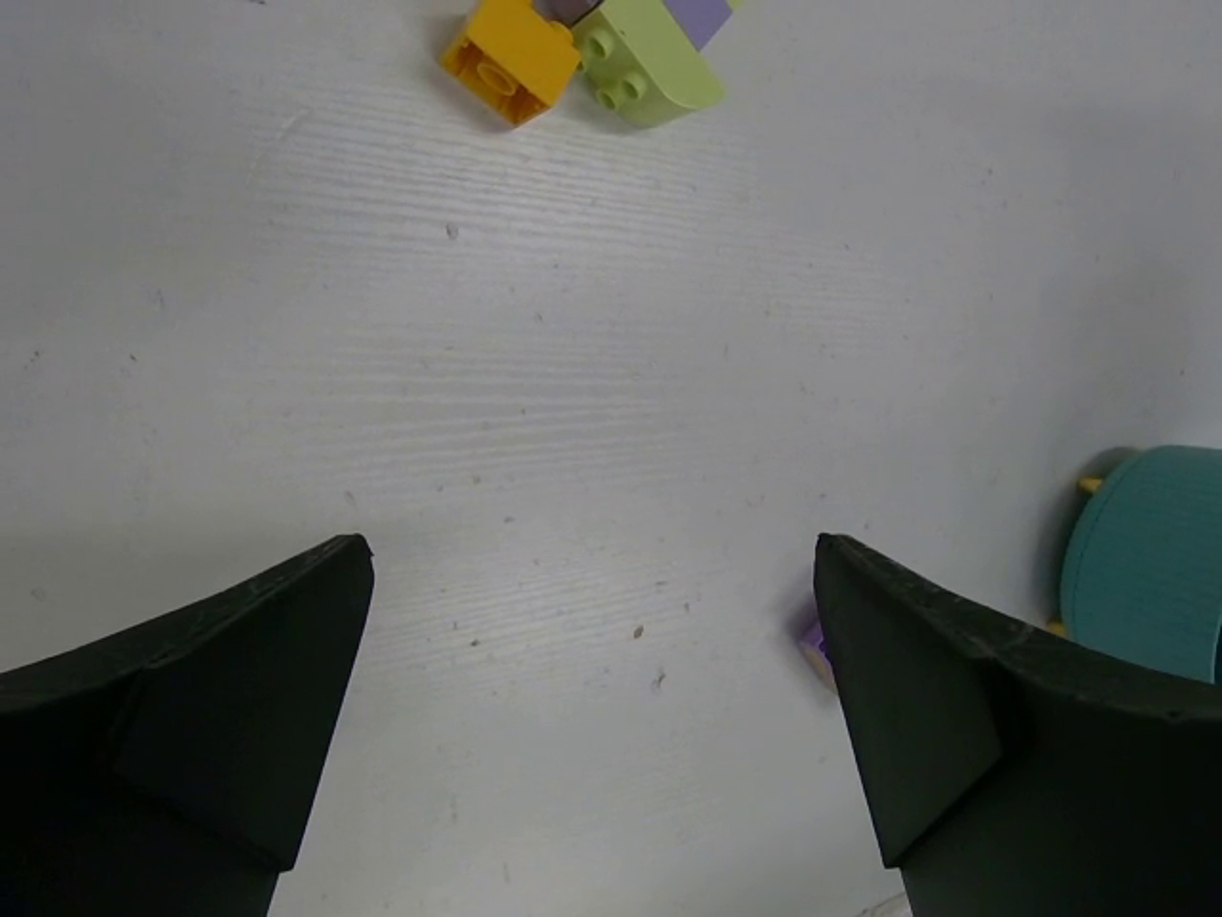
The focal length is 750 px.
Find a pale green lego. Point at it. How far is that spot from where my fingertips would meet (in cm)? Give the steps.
Where the fingertips would meet: at (587, 551), depth ≈ 14.9 cm
Pale green lego: at (642, 65), depth ≈ 23.2 cm
Forward = object depth - fingertip depth = 23.2 - 14.9 = 8.3 cm
Right of the fingertips ≈ 1.4 cm
Down from the fingertips ≈ -14.2 cm
Straight-line distance = sqrt(forward^2 + right^2 + down^2) = sqrt(8.3^2 + 1.4^2 + (-14.2)^2) = 16.5 cm
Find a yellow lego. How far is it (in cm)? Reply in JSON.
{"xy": [516, 58], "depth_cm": 21.5}
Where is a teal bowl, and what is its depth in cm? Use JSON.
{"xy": [1142, 558], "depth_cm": 38.2}
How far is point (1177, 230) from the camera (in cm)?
43.1
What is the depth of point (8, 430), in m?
0.203
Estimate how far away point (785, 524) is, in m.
0.338
